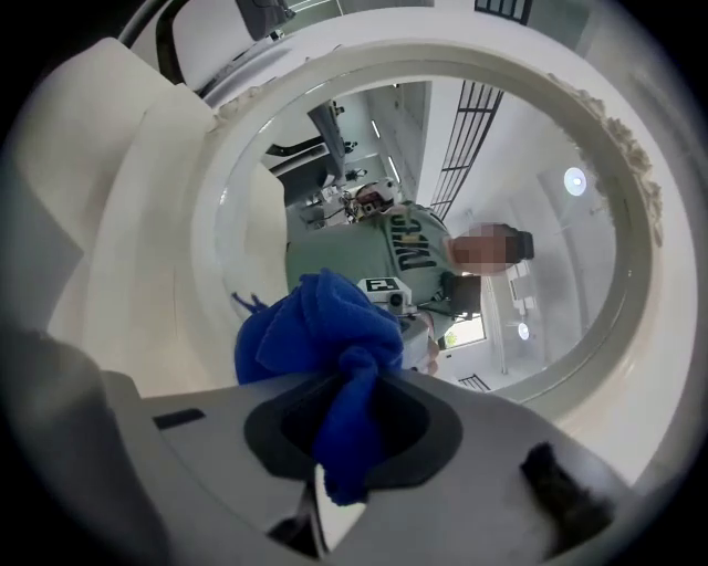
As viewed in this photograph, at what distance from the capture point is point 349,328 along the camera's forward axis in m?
0.10

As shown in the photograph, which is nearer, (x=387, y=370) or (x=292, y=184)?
(x=387, y=370)

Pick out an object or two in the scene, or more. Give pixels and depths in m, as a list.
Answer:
- bunched blue cloth (322, 322): 0.097 m

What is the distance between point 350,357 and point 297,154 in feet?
3.00

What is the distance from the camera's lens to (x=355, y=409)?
0.261 feet

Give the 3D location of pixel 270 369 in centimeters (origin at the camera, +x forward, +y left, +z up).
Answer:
(9.6, 5.8, -5.7)

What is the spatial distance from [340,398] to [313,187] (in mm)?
1069

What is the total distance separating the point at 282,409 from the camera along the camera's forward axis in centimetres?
5.4

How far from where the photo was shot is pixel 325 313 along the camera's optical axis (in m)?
0.10

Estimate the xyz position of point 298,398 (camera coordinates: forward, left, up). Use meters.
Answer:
(0.064, 0.026, -0.051)

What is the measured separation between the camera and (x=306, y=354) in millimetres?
98

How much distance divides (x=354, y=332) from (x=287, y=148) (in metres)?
0.89

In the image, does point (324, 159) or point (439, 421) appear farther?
point (324, 159)

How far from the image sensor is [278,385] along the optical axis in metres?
0.07

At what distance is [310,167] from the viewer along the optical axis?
2.477 ft

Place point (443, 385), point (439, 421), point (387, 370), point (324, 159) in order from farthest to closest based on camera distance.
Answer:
point (324, 159), point (387, 370), point (443, 385), point (439, 421)

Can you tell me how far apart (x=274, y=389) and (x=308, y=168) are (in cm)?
97.7

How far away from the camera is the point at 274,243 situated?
0.53m
